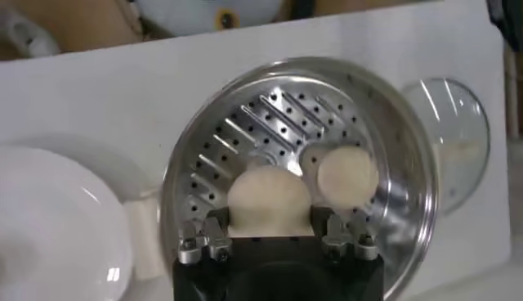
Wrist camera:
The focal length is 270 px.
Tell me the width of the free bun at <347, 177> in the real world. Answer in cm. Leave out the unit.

7.2

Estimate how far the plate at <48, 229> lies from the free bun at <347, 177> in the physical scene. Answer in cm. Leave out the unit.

44.8

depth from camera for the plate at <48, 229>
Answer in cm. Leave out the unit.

41.0

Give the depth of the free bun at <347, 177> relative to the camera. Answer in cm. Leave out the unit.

30.9

